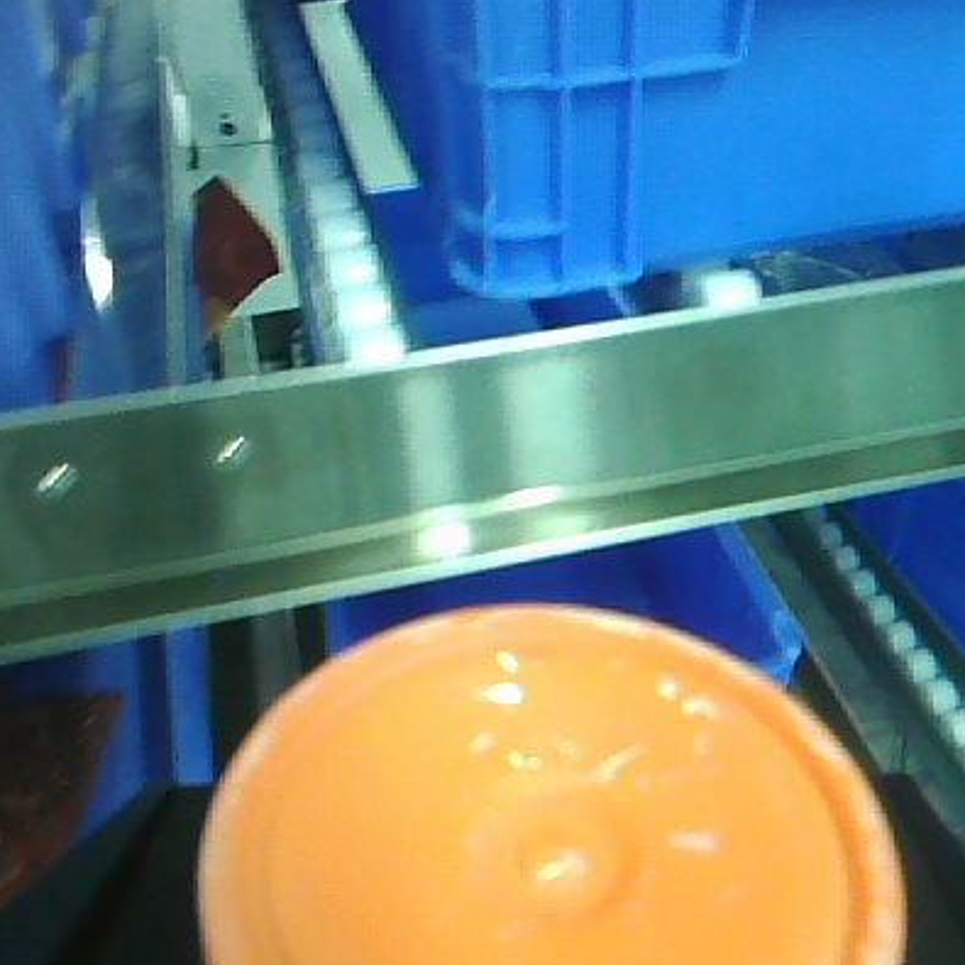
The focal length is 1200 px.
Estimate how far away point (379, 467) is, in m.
0.441
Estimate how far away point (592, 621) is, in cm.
9.7
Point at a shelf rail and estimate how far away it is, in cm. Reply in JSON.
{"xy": [611, 448], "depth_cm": 45.9}
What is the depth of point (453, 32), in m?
0.481
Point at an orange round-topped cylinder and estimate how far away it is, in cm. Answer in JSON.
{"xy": [550, 836], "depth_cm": 8.5}
